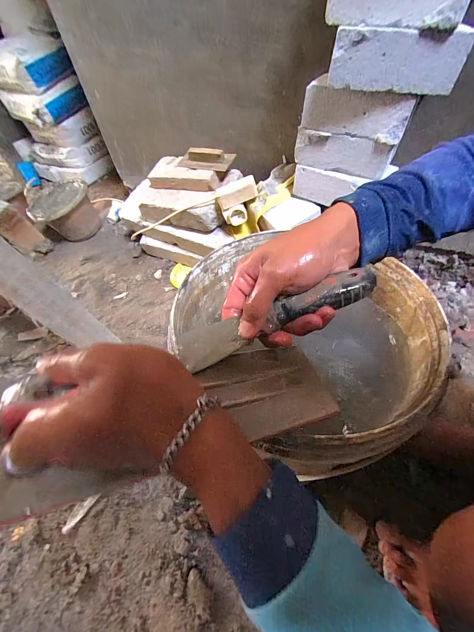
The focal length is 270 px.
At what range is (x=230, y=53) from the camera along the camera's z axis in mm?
638

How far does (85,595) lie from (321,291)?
0.61m

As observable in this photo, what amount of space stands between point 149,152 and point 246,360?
38.11 inches

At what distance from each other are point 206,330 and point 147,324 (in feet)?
1.93

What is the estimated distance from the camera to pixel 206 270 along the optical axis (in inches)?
15.17

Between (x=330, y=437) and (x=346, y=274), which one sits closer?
(x=330, y=437)

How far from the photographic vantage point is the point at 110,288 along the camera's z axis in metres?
0.94

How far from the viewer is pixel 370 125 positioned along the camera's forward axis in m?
0.51

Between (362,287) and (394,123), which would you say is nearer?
(362,287)

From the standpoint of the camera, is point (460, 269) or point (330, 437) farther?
point (460, 269)

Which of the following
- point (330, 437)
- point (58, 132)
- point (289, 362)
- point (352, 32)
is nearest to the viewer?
point (330, 437)

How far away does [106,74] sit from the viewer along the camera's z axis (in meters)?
0.79

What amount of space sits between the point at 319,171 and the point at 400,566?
2.451 ft

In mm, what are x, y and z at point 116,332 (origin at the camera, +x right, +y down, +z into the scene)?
(-363, 50, 815)

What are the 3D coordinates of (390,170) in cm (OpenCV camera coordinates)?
(34.3, -32.5, 60.4)

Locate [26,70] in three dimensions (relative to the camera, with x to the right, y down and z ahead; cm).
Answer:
(-84.8, -98.9, 109.3)

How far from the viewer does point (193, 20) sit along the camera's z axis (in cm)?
63.2

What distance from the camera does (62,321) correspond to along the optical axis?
450 mm

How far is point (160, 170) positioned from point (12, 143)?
3.787ft

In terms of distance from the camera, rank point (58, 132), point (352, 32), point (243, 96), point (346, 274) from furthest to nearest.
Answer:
1. point (58, 132)
2. point (243, 96)
3. point (352, 32)
4. point (346, 274)

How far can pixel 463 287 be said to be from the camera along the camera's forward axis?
0.76 meters

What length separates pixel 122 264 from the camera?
101.6 cm

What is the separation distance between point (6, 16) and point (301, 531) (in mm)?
1927
